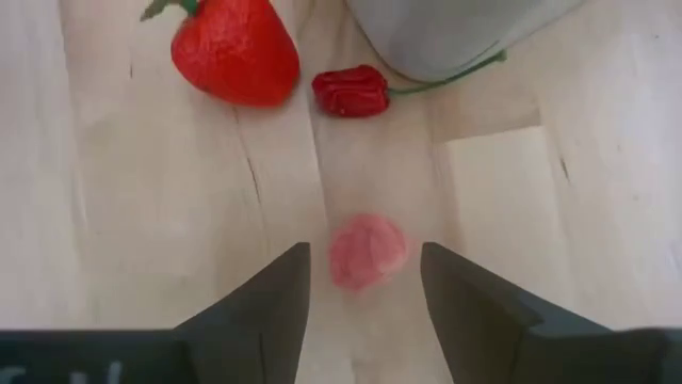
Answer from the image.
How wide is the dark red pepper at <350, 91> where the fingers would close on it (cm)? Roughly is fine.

That'd be about 2 centimetres.

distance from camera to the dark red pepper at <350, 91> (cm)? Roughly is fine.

Depth: 13 centimetres.

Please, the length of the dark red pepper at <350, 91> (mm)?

28 millimetres or so.

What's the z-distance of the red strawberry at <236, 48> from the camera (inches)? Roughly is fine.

That's 4 inches.

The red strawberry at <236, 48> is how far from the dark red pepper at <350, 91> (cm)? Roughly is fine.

About 4 centimetres.

